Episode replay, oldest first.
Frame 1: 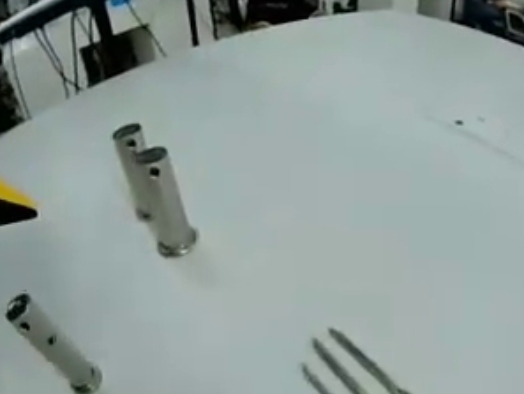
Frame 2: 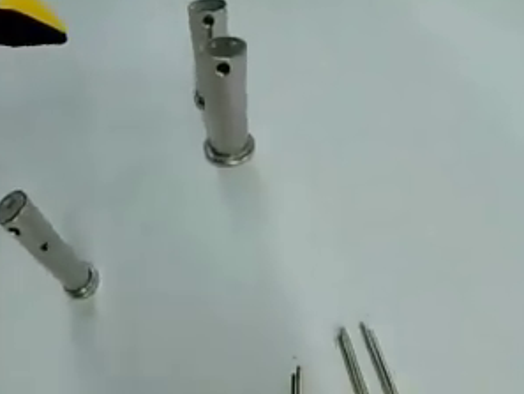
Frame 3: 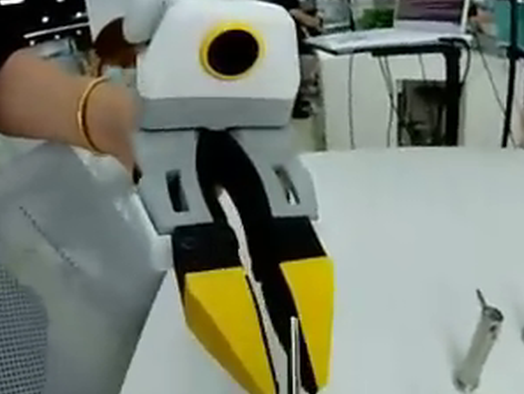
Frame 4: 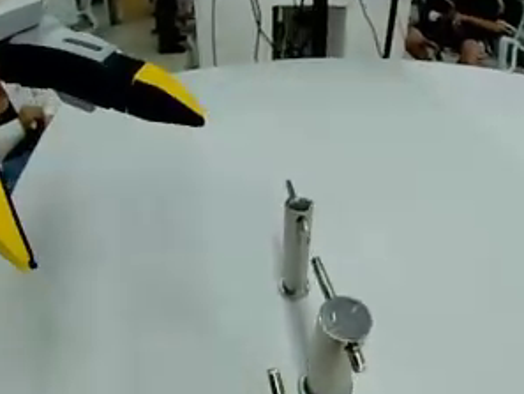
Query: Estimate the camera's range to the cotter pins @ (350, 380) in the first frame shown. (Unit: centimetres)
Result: 14.8 cm
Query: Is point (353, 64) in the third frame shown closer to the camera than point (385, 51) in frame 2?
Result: no
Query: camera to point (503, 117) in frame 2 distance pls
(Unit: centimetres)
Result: 23.2 cm
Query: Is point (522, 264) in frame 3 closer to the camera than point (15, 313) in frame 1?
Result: no
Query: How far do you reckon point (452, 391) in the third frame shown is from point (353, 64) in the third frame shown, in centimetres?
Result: 194.6 cm
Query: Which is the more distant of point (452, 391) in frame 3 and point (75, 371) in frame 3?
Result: point (75, 371) in frame 3
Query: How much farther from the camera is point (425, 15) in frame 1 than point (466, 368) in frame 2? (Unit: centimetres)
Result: 319.4 cm
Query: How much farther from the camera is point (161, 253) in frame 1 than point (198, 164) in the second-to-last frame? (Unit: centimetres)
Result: 5.3 cm
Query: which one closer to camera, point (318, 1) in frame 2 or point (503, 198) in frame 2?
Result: point (503, 198) in frame 2
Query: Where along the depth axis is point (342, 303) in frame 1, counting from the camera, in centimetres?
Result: 18.4 cm
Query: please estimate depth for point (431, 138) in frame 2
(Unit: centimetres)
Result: 21.1 cm
